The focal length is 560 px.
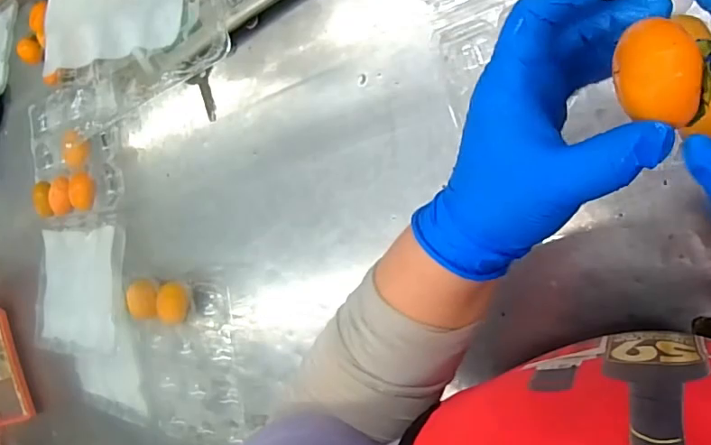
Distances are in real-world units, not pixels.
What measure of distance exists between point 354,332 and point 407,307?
0.136 feet

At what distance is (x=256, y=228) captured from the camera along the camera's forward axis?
57.4cm

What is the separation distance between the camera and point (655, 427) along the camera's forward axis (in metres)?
0.20

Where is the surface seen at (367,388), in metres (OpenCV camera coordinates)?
(0.005, 0.095, 0.314)

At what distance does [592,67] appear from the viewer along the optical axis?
249 mm

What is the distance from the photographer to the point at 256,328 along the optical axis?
595 millimetres

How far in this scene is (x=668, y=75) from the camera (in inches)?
7.60

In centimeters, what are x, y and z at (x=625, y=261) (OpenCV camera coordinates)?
(22.3, 3.2, 42.2)

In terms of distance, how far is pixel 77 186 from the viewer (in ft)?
2.14

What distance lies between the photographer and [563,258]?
1.462 feet

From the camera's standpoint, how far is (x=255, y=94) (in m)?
0.55

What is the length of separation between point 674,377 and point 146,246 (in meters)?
0.58

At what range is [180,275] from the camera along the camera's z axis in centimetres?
62.8

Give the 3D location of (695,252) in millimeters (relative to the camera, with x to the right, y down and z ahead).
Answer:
(274, 23, 391)
